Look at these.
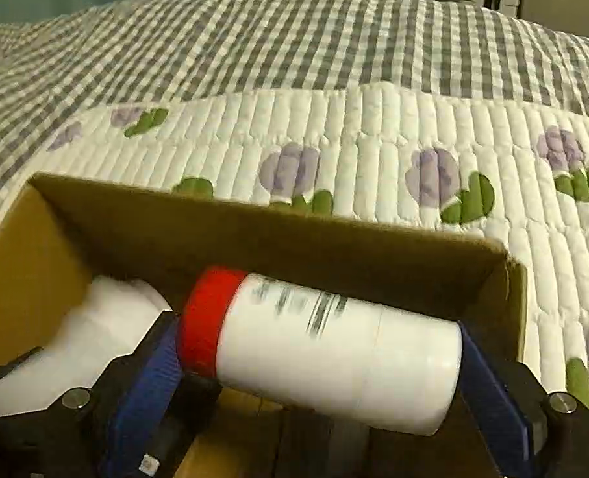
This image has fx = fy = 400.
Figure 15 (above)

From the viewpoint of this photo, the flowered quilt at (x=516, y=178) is 0.247m away.
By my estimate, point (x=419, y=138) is 0.275m from the camera.
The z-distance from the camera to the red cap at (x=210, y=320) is 0.102m.
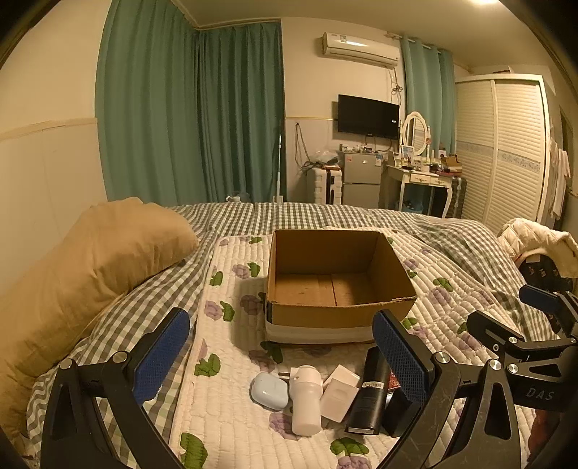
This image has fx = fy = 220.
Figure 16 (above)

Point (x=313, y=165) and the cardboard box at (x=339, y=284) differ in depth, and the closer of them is the cardboard box at (x=339, y=284).
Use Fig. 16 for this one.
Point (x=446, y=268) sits 0.388m from the camera.
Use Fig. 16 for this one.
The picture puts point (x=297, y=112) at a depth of 2.070m.
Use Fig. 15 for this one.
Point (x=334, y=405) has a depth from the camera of 0.096m.
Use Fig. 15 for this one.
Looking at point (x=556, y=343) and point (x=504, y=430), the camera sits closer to point (x=504, y=430).
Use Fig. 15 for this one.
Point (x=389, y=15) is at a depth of 0.365m.
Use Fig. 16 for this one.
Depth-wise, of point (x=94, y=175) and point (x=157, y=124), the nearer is point (x=94, y=175).
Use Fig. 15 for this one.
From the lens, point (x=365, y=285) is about 0.163m away.
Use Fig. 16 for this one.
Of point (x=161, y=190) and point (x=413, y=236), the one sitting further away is point (x=161, y=190).
